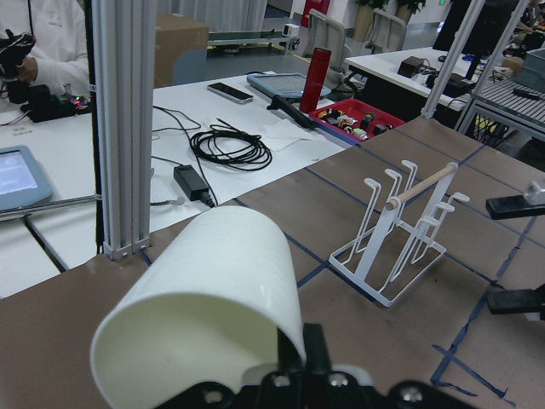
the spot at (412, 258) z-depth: 0.760 metres
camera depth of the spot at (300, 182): 0.911 metres
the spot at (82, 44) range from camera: 1.405 metres
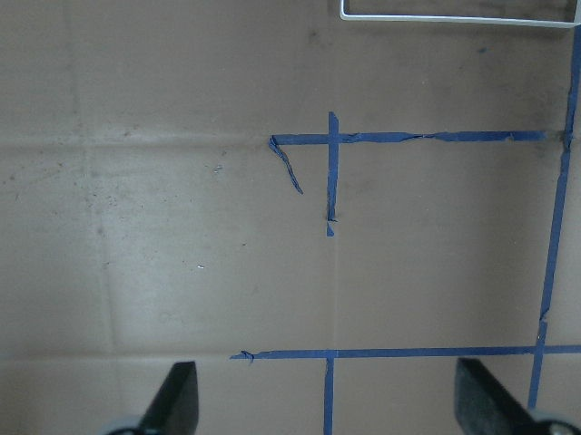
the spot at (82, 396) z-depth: 0.490 metres
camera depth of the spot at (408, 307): 0.469 metres
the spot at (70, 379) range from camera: 0.485 metres
